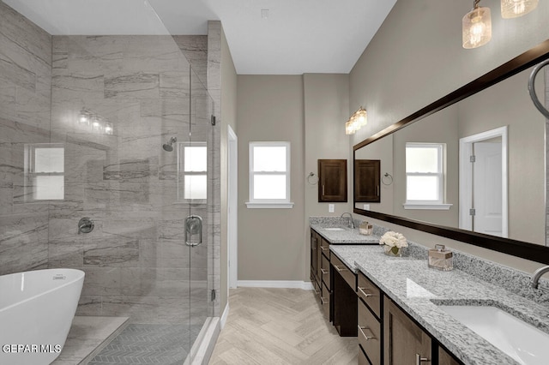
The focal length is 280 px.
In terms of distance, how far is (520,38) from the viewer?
126 cm

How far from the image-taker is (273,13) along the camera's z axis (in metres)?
2.61

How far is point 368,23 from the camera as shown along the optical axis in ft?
9.20

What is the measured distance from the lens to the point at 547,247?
109 centimetres

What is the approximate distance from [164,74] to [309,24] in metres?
1.74

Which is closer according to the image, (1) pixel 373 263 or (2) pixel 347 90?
(1) pixel 373 263

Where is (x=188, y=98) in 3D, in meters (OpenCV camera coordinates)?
(-0.65, -0.63, 2.11)

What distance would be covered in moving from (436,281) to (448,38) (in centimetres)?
151

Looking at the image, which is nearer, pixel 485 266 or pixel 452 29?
pixel 485 266

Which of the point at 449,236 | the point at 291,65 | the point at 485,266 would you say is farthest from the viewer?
the point at 291,65

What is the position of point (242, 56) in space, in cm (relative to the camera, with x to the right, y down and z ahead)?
(-40, -156, 344)

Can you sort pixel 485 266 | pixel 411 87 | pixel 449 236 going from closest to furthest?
pixel 485 266 < pixel 449 236 < pixel 411 87

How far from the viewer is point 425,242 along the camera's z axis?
6.70 ft

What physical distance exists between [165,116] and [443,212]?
6.12 feet

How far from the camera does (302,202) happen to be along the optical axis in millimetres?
3961

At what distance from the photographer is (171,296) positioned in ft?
5.88

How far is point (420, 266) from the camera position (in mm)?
1764

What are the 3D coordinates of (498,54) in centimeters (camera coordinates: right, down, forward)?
(112, -64, 139)

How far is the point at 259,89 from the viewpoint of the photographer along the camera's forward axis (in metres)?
3.99

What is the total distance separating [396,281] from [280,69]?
321cm

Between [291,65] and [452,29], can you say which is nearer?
[452,29]

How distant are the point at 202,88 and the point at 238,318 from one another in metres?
2.36

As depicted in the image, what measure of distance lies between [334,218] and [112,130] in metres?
3.15
